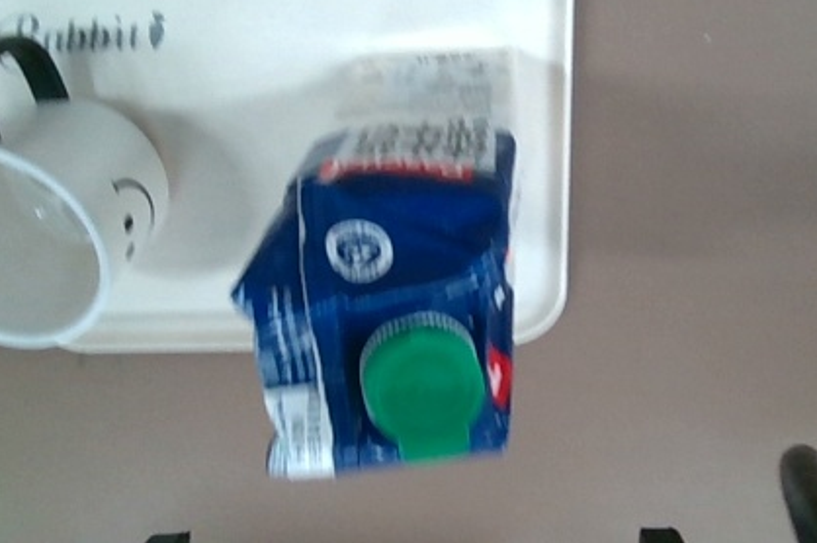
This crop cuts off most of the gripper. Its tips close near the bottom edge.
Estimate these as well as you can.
I need to point straight at the tray at column 229, row 34. How much left/right, how much up/down in centimeters? No need to be exact. -> left 10 and up 15
I need to point straight at the cup at column 12, row 233. How much left/right, how much up/down in centimeters? No need to be exact. -> left 20 and up 5
How far must you still advance to be level with the tray at column 229, row 34 in centimeters? No need to be exact. Just the number. -> 21
